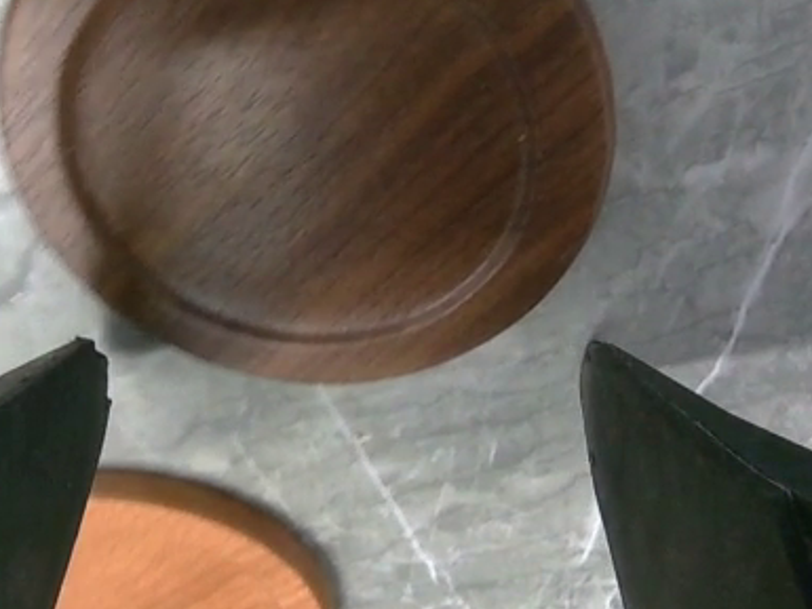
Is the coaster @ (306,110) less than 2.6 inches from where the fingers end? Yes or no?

Yes.

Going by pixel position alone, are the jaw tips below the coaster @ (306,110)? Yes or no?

Yes.

